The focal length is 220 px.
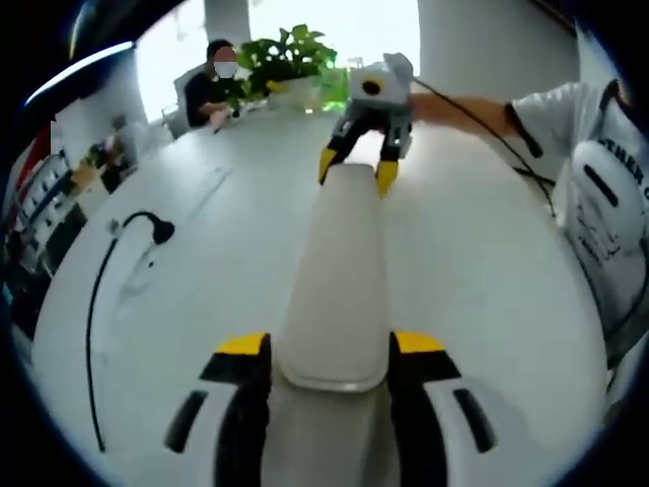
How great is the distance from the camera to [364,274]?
0.410ft

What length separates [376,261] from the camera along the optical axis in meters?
0.133

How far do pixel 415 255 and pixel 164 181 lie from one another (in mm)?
534

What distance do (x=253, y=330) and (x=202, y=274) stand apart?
87mm

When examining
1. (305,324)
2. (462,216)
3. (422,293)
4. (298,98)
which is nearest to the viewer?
(305,324)

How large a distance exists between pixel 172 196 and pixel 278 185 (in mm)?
225

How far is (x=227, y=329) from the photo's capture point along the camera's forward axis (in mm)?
143

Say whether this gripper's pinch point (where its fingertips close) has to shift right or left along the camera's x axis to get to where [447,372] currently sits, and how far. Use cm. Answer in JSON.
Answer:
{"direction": "right", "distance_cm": 5.2}

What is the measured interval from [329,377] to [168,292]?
187 mm

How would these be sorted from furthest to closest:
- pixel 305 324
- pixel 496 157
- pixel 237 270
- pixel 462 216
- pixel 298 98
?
pixel 298 98
pixel 496 157
pixel 462 216
pixel 237 270
pixel 305 324

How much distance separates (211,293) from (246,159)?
0.969 ft

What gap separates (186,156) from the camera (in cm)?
47.9

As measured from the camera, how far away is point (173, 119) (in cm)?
110.2

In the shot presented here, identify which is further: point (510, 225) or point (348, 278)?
point (510, 225)

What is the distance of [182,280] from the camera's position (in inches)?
6.99

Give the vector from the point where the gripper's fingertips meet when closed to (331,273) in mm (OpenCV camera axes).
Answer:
(3, -31, 3)

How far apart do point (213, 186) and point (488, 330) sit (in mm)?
406

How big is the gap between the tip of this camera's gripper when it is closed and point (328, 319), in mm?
20

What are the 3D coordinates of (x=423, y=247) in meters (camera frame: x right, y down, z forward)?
(0.088, 0.005, 0.189)

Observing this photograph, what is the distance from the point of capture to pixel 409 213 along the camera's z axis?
22.3 cm

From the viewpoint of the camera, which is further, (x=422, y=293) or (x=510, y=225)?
(x=510, y=225)

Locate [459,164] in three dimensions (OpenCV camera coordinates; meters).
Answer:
(0.231, -0.137, 0.311)

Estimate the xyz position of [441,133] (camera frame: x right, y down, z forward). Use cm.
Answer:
(28.7, -27.9, 44.3)

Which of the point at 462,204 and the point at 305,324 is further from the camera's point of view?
the point at 462,204

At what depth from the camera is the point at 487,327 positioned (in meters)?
0.125

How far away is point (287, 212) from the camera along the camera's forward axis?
0.238 m

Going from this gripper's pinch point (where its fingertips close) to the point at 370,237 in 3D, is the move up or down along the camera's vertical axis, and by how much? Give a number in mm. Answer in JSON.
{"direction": "up", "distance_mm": 53}
